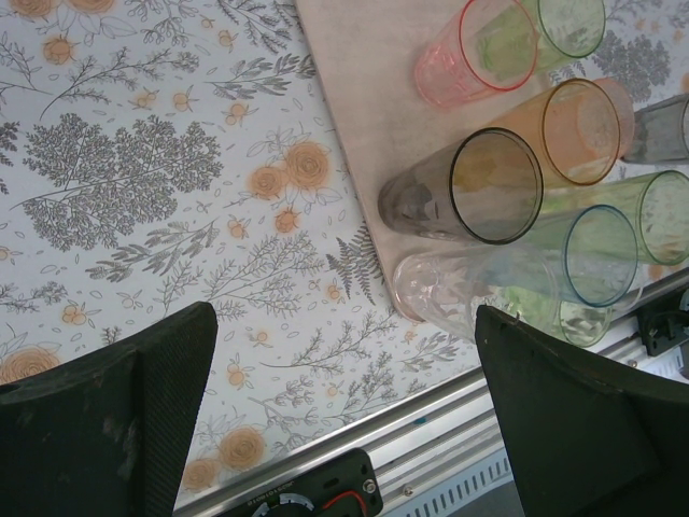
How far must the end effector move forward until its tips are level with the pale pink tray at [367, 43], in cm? 34.4 cm.
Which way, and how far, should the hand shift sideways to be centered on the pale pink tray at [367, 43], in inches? 0.8 in right.
